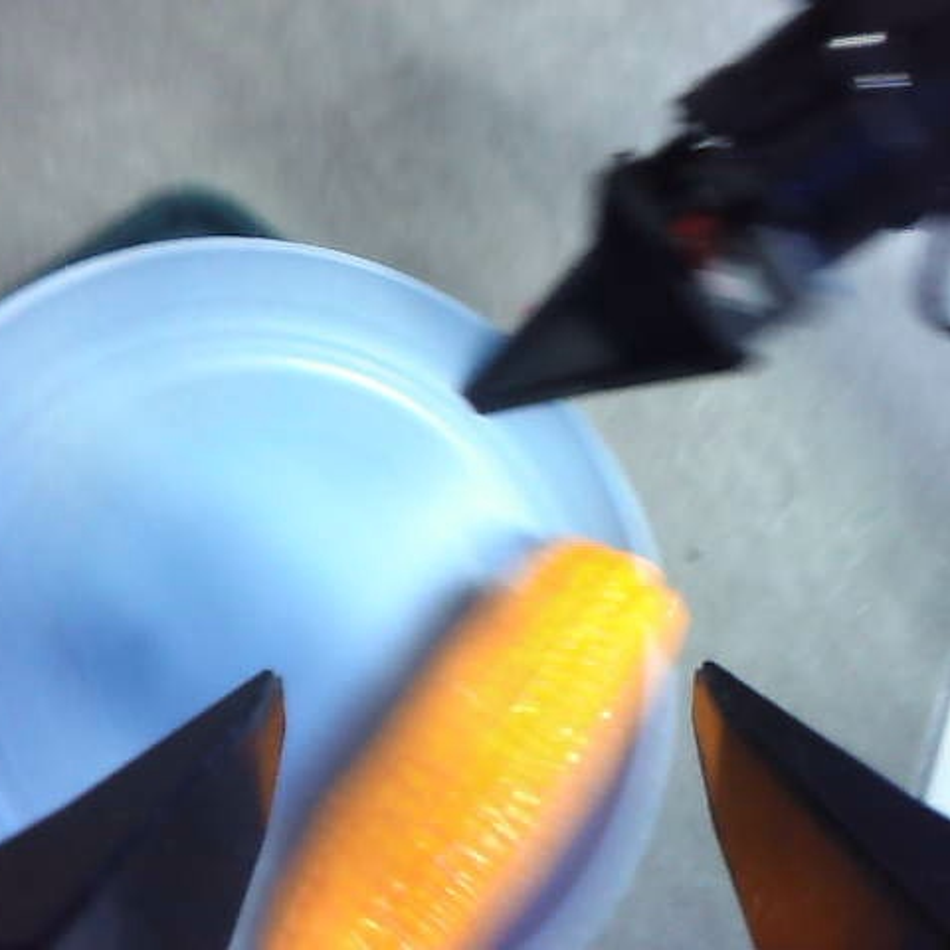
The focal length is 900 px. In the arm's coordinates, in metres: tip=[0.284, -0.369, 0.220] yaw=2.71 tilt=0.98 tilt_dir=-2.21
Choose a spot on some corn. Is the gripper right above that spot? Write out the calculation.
Corn: at (499, 790)
Going straight down, the gripper lands at: (361, 857)
Gap right in the image ≈ 0.033 m
Gap up in the image ≈ 0.016 m
Image right, in the arm's axes = (cos(yaw), sin(yaw)) = (cos(2.71), sin(2.71)) = (-0.908, 0.418)
Image up, in the arm's axes = (-sin(yaw), cos(yaw)) = (-0.418, -0.908)
Move = gap right · image right + gap up · image up = 0.033 · (-0.908, 0.418) + 0.016 · (-0.418, -0.908) = (-0.037, -0.001) m
Target = tip + move = (0.284, -0.369) + (-0.037, -0.001) = (0.247, -0.370) m
Length of the move = √((-0.037)² + (-0.001)²) = 0.037 m
Lined up (within 0.02 m)? 0.037 ≥ 0.02, so no
